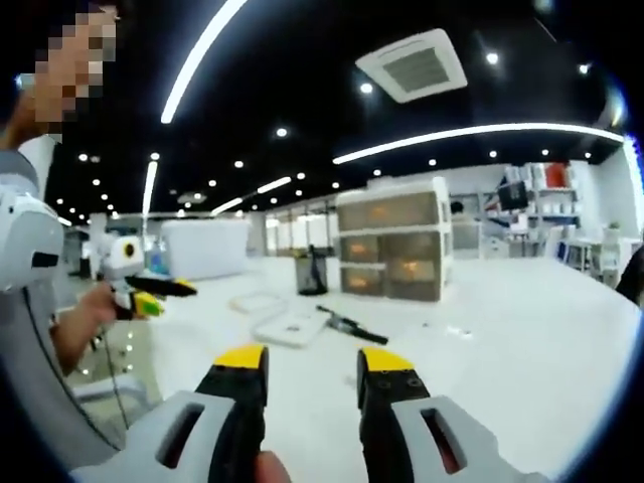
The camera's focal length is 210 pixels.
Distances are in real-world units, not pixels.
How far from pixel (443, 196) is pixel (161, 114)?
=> 3.3m
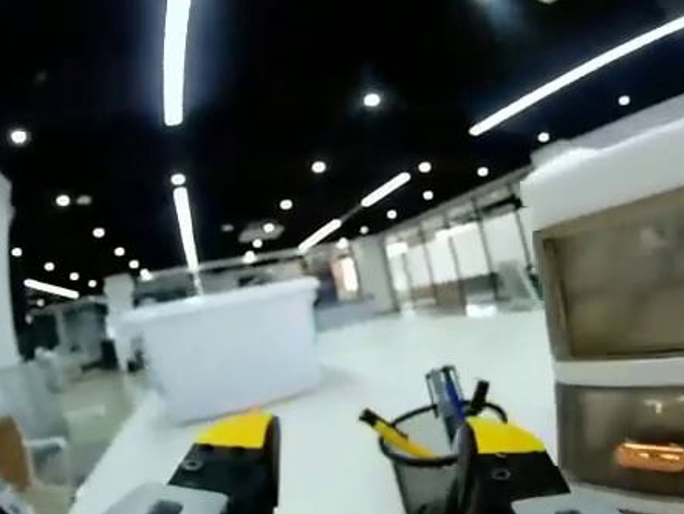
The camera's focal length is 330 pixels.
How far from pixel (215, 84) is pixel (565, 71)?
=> 3.5m
